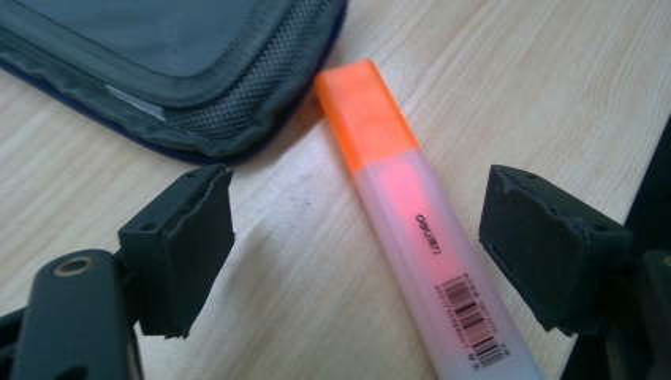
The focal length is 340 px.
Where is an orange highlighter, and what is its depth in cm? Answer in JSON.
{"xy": [473, 342], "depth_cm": 9.2}
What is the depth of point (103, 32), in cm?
12.8
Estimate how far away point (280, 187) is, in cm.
12.3
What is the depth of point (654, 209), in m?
0.123
